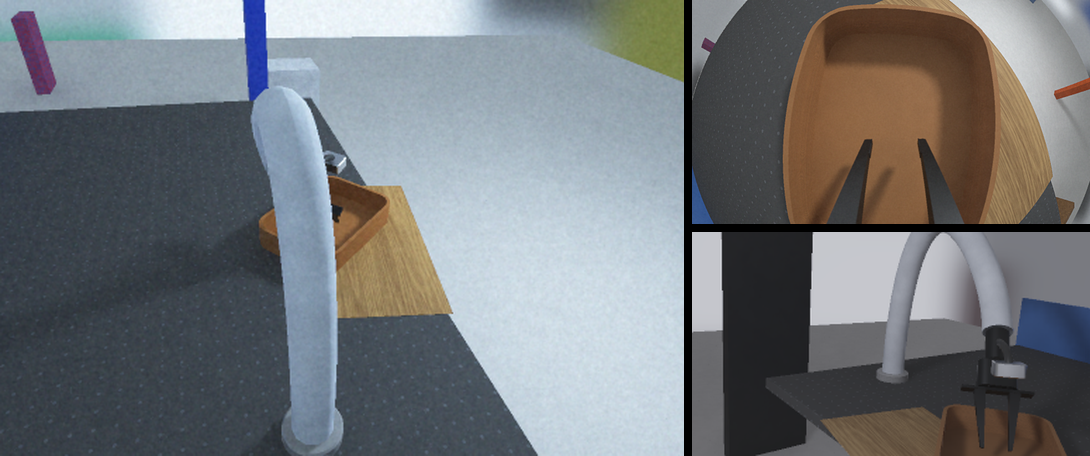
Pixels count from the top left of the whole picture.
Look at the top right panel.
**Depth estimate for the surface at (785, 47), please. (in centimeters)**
19 centimeters.

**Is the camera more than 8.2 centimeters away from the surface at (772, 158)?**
Yes.

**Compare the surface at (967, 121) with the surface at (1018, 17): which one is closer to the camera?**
The surface at (967, 121).

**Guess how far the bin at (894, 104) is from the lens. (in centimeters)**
16 centimeters.

